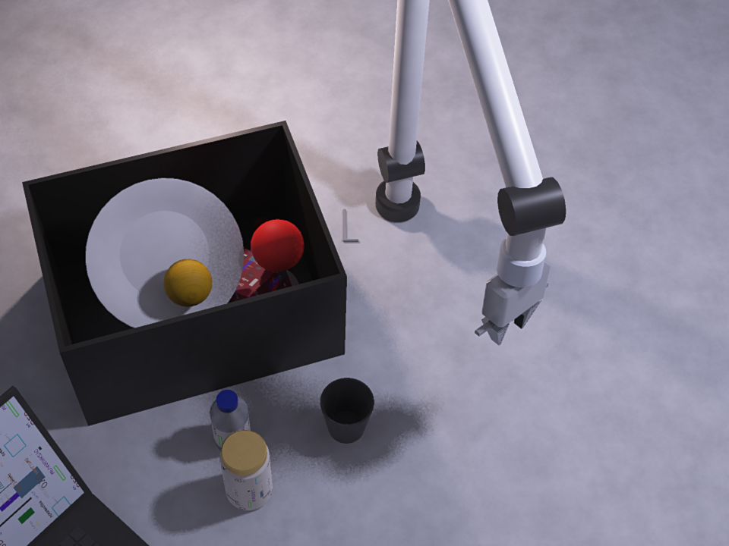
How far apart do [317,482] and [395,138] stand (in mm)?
536

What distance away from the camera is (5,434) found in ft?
4.947

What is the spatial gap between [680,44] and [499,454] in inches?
36.99

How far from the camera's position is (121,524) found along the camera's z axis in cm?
160.3

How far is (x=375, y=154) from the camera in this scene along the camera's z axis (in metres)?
2.001

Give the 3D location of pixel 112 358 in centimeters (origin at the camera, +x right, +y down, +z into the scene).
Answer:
(-34.5, 11.7, 156.7)

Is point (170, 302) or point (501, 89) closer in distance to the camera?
point (501, 89)

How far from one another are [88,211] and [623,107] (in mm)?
970

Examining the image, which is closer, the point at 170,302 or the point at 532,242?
the point at 532,242

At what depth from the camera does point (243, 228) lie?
1.901m

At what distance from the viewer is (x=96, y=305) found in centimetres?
181.1

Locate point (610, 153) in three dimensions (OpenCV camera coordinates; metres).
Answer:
(0.434, -0.210, 2.017)

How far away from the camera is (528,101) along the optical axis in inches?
81.84

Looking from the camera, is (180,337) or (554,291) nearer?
(180,337)

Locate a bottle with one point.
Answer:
(228, 415)

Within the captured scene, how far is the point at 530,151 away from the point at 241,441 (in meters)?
0.557

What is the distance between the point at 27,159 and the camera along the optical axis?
6.471 feet

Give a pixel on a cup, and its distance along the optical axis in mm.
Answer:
(346, 409), 1715 mm

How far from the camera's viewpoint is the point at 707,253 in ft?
6.244
